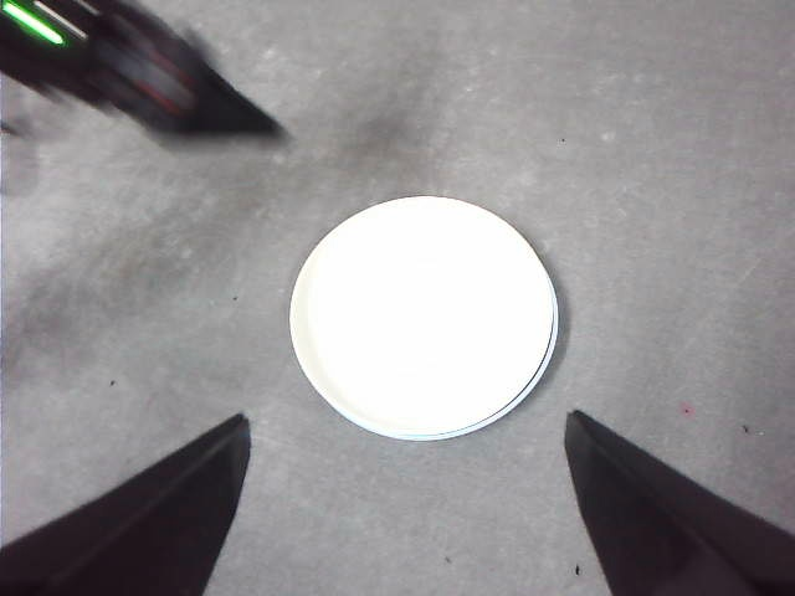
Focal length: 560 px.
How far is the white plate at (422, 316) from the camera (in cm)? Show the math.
Actual span ~ 20.5 cm
Edge pixels: (334, 408), (514, 228)
Span in pixels = sqrt((514 - 334)**2 + (408 - 228)**2) = 255 px
Depth = focal length * actual span / span in pixels = 560 * 20.5 / 255 = 45.0 cm
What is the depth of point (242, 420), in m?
0.120
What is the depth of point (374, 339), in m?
0.454
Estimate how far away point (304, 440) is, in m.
0.426
